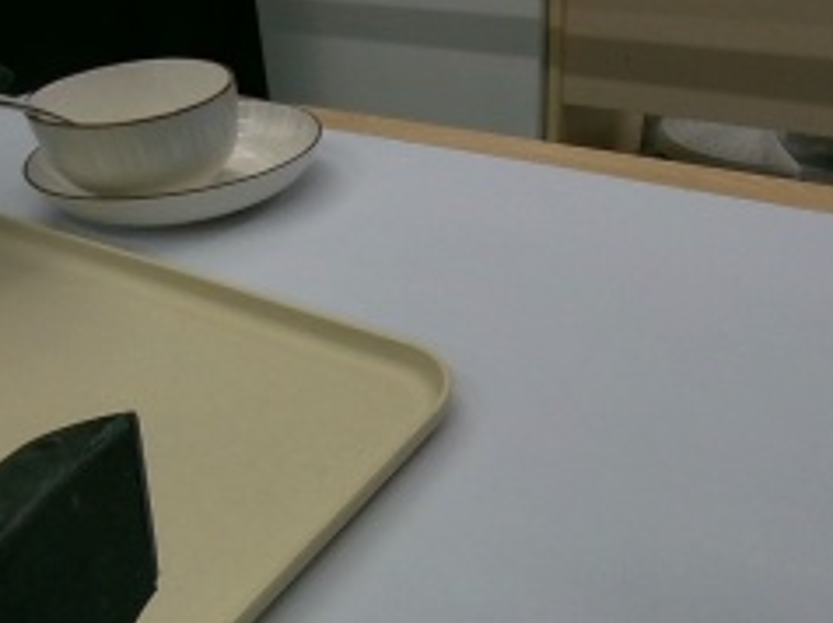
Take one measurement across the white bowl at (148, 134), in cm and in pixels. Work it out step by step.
Actual size: about 10.4 cm
Edge pixels: (29, 126), (236, 126)
Size in pixels = 236 - 29 = 207 px
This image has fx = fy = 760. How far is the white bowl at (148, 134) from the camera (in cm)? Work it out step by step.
Depth = focal length * actual size / size in pixels = 760 * 10.4 / 207 = 38.2 cm
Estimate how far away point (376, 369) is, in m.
0.307
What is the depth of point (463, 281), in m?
0.367
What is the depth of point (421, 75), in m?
1.707
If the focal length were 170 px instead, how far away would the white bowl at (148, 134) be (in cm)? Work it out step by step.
Depth = focal length * actual size / size in pixels = 170 * 10.4 / 207 = 8.5 cm
